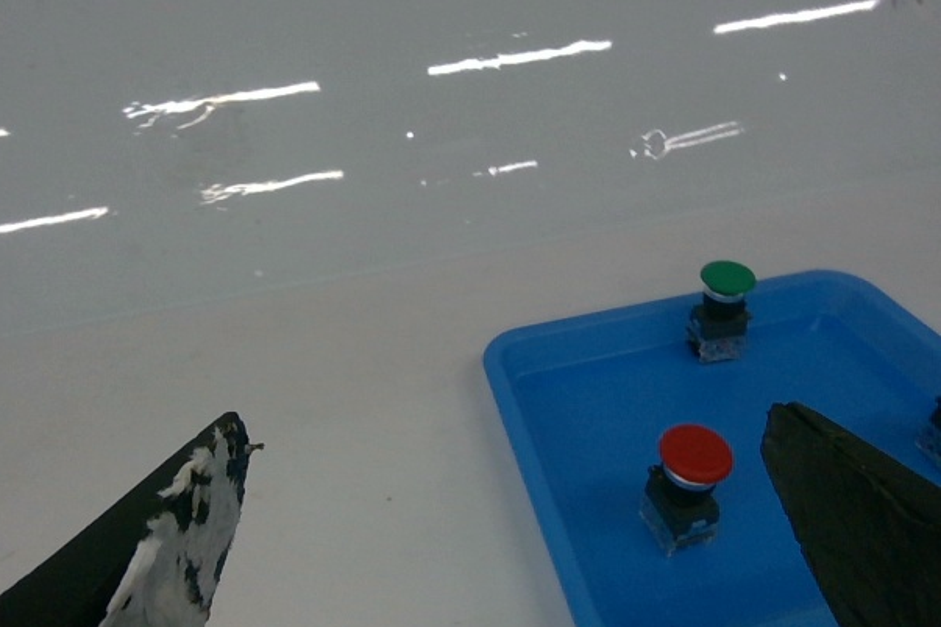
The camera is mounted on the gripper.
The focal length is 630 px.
| end effector lateral offset to the red button at column 690, row 470 (centimeters; count right as positive) | 11.3 |
| fingers to the red button at column 690, row 470 forward along the approach axis (centimeters) | 15.9 |
